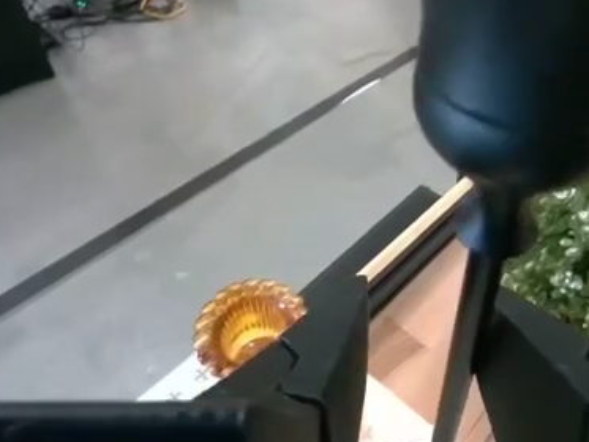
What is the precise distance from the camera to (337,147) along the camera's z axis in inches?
74.28

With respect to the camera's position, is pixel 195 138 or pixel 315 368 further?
pixel 195 138

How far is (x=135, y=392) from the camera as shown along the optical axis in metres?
1.32

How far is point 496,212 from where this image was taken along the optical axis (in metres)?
0.07

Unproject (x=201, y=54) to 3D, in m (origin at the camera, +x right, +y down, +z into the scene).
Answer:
(-0.415, -0.763, 2.408)

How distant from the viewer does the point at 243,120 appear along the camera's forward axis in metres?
2.04

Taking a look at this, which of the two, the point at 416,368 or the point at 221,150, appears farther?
the point at 221,150

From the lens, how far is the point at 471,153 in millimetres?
58

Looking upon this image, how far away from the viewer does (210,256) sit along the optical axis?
1590 millimetres

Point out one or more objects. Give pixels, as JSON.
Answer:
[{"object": "amber glass holder", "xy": [245, 321]}]

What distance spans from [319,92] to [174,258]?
961 mm

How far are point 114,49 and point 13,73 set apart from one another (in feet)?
1.42

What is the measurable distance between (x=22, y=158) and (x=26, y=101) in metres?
0.38

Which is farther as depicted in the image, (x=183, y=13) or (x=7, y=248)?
(x=183, y=13)

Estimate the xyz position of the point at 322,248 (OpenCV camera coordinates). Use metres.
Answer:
(0.092, 0.084, 1.567)

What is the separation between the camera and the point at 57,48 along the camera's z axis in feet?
8.25

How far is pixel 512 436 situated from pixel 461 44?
61 millimetres

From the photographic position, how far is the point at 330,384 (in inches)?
2.55
